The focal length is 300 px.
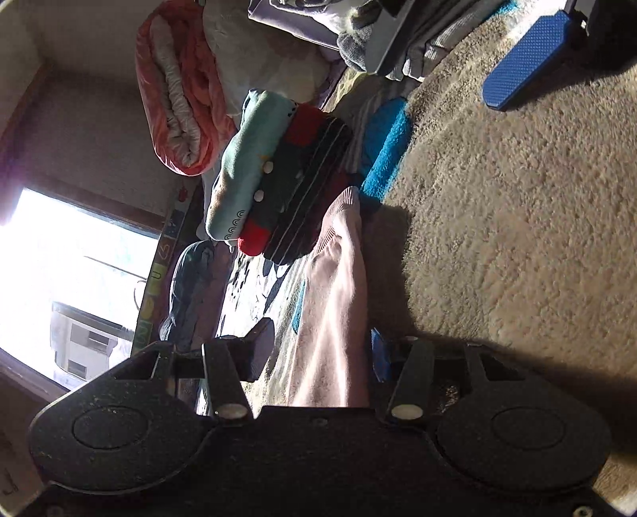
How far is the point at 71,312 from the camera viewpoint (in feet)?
4.568

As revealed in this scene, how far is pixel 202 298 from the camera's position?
1.197m

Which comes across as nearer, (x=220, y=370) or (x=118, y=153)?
(x=220, y=370)

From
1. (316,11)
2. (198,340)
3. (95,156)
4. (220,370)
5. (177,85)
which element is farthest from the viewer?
(95,156)

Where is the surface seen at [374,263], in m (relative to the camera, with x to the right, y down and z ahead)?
(0.032, 0.004, 0.176)

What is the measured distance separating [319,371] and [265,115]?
0.251 m

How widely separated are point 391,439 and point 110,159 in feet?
6.673

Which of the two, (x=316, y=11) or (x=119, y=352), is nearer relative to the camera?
(x=316, y=11)

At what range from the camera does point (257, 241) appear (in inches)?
13.80

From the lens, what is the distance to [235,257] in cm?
99.7

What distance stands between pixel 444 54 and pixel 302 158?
19.0cm

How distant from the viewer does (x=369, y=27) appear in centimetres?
15.8

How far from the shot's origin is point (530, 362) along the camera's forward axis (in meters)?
0.071

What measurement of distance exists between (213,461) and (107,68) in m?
2.206

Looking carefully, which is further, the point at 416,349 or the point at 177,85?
the point at 177,85

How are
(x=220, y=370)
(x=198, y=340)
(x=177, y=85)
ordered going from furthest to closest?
1. (x=198, y=340)
2. (x=177, y=85)
3. (x=220, y=370)

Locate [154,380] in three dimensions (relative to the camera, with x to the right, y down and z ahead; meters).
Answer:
(-0.045, 0.034, 0.067)

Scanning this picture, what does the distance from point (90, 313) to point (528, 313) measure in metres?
2.104

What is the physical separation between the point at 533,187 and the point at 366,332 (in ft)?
0.355

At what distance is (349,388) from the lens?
0.135 metres

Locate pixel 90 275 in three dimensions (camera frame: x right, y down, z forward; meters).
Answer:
(-1.438, 0.120, 1.450)

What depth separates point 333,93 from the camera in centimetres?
44.8

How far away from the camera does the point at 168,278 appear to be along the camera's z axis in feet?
5.033
